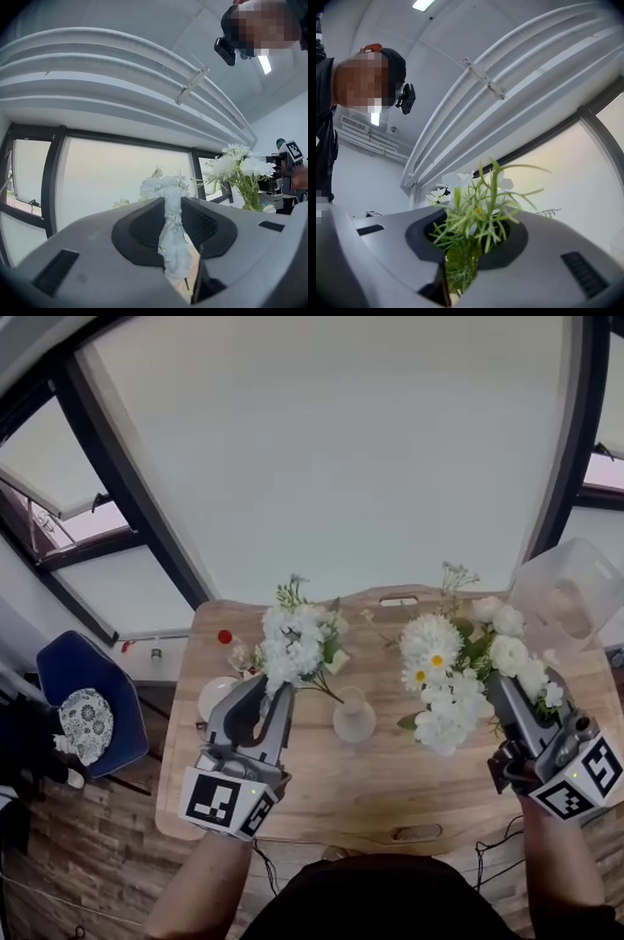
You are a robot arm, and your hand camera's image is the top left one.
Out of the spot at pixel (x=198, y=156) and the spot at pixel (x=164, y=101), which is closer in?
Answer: The spot at pixel (x=164, y=101).
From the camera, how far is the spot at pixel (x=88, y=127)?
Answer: 0.781 m.
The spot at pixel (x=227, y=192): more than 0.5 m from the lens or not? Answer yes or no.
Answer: Yes.
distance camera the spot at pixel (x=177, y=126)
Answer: 0.892 m.
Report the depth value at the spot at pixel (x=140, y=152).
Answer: 1.006 m.
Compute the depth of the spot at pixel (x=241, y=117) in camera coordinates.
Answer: 0.774 m.
